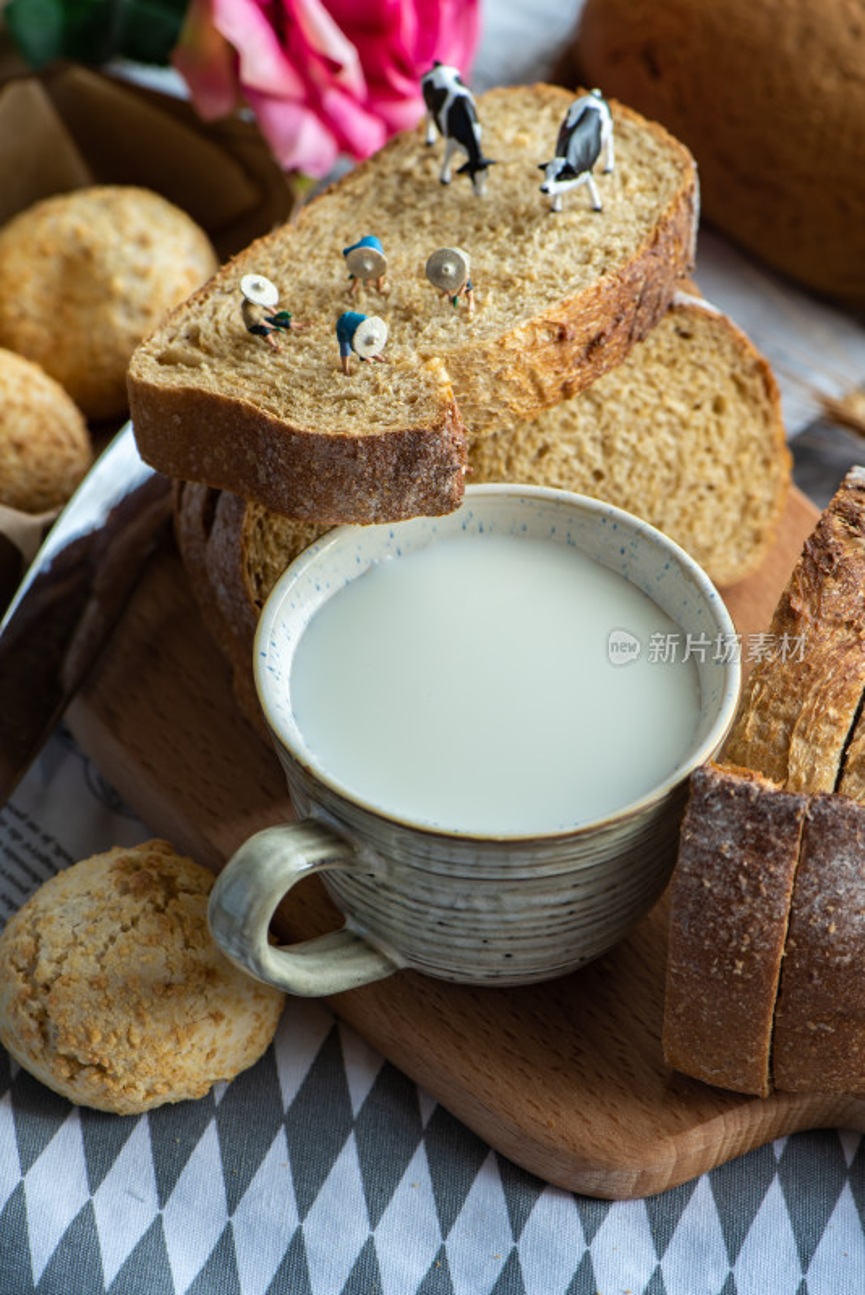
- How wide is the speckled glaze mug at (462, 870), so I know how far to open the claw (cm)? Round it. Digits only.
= 9
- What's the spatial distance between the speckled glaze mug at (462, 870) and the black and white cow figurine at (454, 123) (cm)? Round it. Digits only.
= 18
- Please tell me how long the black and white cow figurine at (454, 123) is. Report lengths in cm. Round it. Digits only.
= 3
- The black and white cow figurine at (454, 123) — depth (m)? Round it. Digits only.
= 0.47
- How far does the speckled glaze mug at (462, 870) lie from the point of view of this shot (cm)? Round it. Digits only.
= 39
